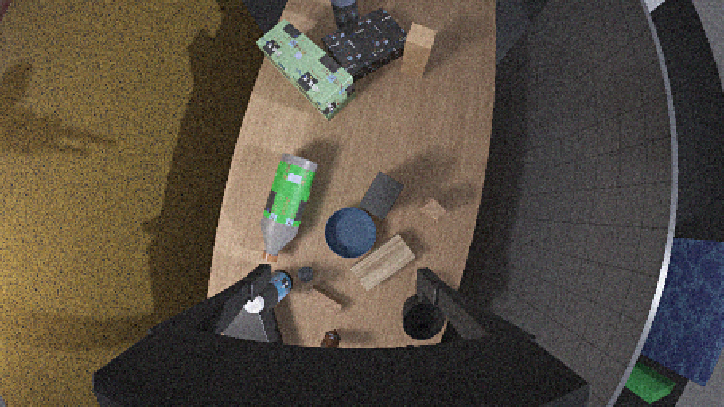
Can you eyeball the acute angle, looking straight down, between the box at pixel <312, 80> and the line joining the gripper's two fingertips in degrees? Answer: 46 deg
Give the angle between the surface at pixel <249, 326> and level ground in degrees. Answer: 0 deg
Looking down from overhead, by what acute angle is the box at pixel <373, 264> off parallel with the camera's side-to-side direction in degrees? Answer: 37 deg
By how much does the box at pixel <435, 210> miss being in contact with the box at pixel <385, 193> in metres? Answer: 0.05 meters
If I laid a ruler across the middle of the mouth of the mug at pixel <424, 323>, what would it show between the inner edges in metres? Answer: 0.07 meters
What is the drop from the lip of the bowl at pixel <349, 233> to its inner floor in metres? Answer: 0.02 meters
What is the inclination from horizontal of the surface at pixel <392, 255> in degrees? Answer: 0 deg
